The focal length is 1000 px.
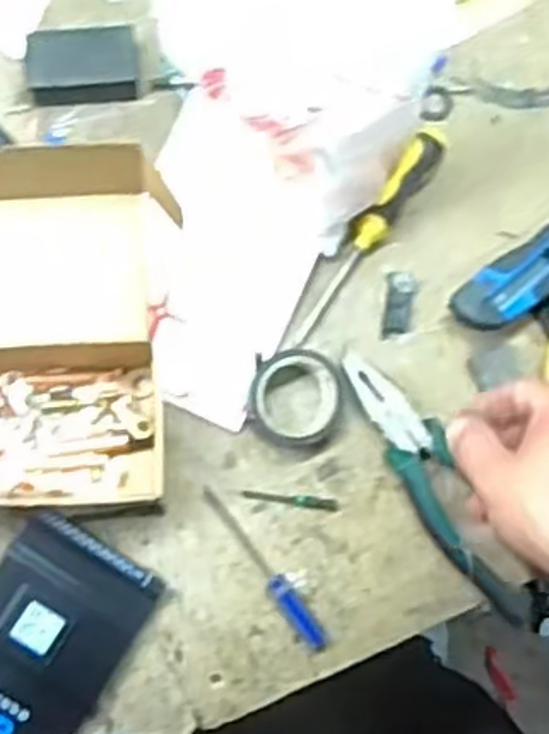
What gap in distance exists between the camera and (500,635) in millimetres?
1363

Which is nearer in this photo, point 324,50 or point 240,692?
point 324,50

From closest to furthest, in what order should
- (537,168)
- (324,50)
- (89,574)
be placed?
1. (324,50)
2. (89,574)
3. (537,168)

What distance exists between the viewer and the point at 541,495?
0.516 m

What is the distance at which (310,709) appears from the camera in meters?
1.299

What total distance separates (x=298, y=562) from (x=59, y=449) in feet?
0.578

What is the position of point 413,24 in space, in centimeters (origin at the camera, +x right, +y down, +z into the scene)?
(6.7, -16.8, 53.5)

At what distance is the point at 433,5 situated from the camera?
534 mm

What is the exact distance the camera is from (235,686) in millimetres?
643

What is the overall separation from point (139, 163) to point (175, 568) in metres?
0.261

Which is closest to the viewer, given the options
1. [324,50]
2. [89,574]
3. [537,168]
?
[324,50]

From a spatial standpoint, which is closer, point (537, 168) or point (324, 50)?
point (324, 50)

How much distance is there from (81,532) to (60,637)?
0.226ft

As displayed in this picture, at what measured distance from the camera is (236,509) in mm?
658

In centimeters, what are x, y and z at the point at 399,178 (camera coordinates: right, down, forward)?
(7.8, -11.8, 67.8)

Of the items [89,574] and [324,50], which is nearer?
[324,50]

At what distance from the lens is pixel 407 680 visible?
127.1 cm

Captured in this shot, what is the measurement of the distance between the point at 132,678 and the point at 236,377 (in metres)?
0.213

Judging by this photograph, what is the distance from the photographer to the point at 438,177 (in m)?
0.690

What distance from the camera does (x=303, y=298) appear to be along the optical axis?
0.672 m

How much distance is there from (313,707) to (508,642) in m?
0.283

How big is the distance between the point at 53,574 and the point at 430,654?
0.764 meters

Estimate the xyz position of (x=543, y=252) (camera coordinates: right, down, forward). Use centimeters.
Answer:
(17.0, -7.0, 67.7)
